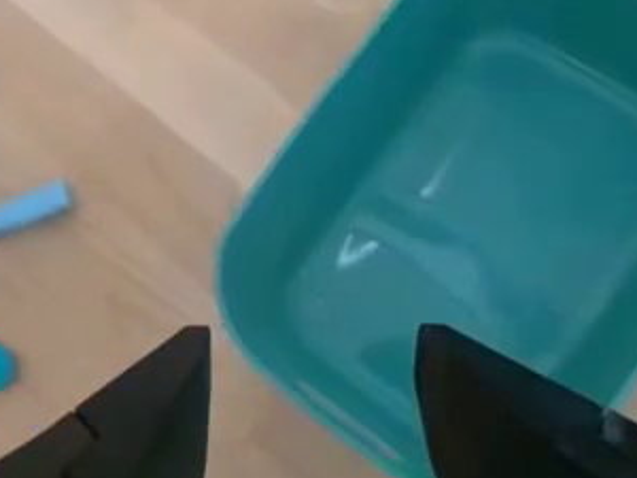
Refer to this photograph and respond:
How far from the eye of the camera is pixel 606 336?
0.284 m

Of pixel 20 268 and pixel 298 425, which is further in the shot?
pixel 20 268

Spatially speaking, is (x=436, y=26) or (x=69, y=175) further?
(x=69, y=175)

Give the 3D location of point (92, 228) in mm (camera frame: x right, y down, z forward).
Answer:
(-110, -5, 323)

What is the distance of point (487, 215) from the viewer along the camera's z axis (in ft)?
1.022

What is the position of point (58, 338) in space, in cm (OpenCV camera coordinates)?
(-12.3, 4.7, 31.3)

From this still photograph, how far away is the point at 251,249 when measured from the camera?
25.8 centimetres

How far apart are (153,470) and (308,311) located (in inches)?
9.39

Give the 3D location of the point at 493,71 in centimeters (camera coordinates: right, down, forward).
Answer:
(7.9, -7.7, 32.4)

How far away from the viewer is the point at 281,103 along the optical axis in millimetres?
331

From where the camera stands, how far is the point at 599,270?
0.994 ft

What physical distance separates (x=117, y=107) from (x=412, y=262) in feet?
0.534

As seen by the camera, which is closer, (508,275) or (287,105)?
(508,275)

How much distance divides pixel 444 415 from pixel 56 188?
0.883 ft

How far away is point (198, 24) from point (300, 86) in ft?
0.207

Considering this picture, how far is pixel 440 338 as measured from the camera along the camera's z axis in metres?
0.102

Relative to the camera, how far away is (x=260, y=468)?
297 millimetres

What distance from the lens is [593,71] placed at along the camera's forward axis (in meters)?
0.318

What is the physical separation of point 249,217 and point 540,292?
135 mm

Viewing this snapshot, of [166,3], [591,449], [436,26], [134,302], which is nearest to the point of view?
[591,449]

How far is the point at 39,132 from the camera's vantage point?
335mm

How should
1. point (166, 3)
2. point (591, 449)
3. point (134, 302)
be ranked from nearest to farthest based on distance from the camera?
1. point (591, 449)
2. point (134, 302)
3. point (166, 3)

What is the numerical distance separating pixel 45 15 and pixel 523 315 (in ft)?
0.913
